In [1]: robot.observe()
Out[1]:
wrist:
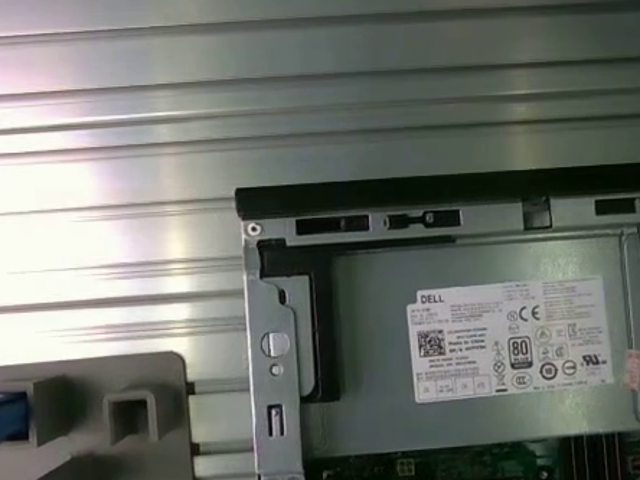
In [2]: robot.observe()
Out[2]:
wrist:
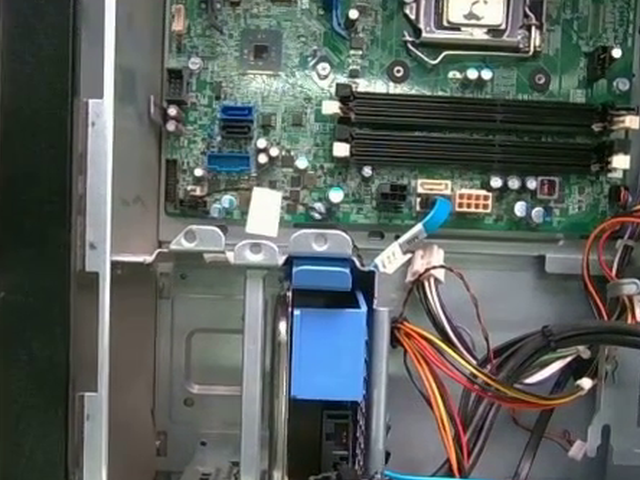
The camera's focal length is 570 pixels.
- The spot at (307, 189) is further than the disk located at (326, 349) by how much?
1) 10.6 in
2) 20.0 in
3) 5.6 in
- 3) 5.6 in
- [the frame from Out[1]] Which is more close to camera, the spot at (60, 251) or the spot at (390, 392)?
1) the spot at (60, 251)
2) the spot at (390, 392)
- 2) the spot at (390, 392)
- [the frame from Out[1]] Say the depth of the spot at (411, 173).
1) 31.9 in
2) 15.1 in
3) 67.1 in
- 2) 15.1 in
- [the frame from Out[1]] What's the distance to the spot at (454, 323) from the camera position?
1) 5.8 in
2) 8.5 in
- 2) 8.5 in
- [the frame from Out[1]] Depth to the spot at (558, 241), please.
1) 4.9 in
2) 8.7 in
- 2) 8.7 in
